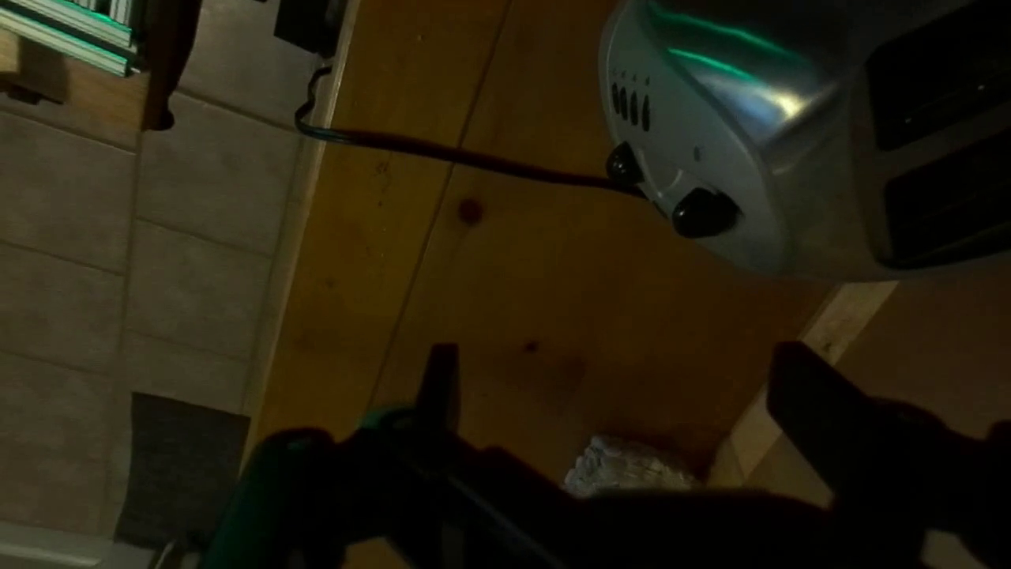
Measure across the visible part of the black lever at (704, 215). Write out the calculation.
True size ≈ 2.3 cm
Opposite edges: (687, 194), (719, 234)
Size in the image = sqrt((719 - 687)^2 + (234 - 194)^2) = 51 px
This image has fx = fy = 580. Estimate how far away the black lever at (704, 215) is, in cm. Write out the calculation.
Distance from the camera = focal length * true size / size in the image = 580 * 2.3 / 51 = 26.2 cm
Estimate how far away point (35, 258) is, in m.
1.516
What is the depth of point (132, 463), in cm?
188.0
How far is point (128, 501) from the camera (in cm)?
196.9
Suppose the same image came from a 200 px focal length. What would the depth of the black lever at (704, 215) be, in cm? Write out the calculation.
Distance from the camera = focal length * true size / size in the image = 200 * 2.3 / 51 = 9.0 cm
